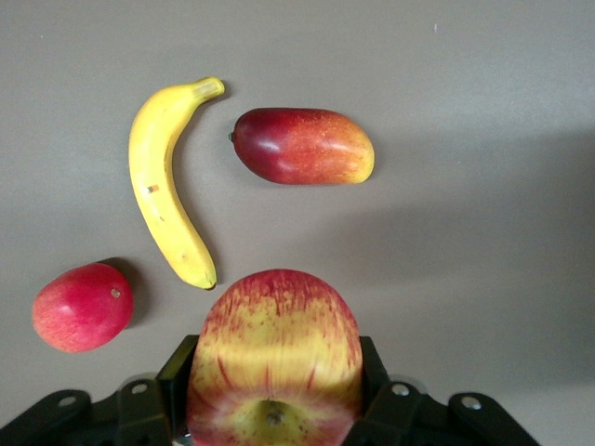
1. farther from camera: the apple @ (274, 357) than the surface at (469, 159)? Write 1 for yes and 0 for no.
0
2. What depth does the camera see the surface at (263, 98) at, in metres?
0.330m
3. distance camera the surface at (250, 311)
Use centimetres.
12.7cm
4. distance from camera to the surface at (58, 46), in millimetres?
319mm
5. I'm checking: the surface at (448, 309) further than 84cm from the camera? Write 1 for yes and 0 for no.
0
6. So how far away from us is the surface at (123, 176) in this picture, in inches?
13.5in
